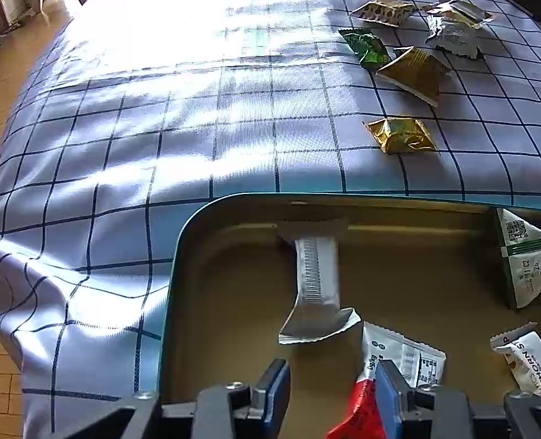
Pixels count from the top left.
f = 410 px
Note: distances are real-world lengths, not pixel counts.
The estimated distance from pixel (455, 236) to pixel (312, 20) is 26 cm.
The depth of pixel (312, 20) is 38 cm.
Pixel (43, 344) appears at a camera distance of 18 cm.
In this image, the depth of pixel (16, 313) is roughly 22 cm.
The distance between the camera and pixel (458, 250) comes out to 24 cm.
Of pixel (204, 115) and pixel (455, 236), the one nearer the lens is pixel (455, 236).
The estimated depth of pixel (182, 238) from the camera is 21 cm.
